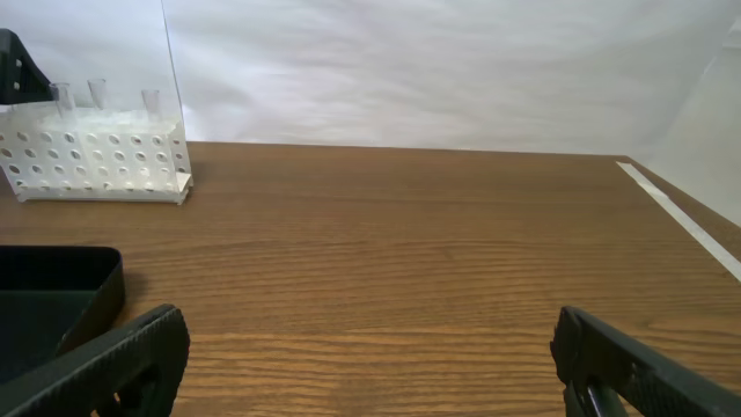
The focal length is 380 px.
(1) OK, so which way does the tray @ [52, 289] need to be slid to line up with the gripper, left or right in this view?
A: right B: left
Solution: A
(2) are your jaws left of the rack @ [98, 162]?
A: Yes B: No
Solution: B
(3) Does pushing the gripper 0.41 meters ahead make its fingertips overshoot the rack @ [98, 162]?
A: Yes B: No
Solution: A
